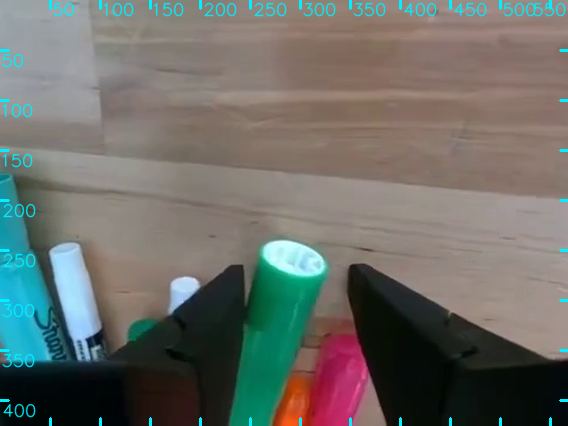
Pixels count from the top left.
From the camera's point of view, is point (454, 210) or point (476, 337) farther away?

Point (454, 210)

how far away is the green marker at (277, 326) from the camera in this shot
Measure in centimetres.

9.7 centimeters

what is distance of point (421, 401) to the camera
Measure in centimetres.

6.9 centimeters

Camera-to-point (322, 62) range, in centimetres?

9.1 centimeters

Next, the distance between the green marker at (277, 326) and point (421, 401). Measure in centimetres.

3.9 centimeters

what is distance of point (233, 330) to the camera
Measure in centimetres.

8.4 centimeters

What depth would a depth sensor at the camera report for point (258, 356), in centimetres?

10.0 centimeters

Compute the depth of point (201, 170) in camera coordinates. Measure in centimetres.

10.3 centimeters

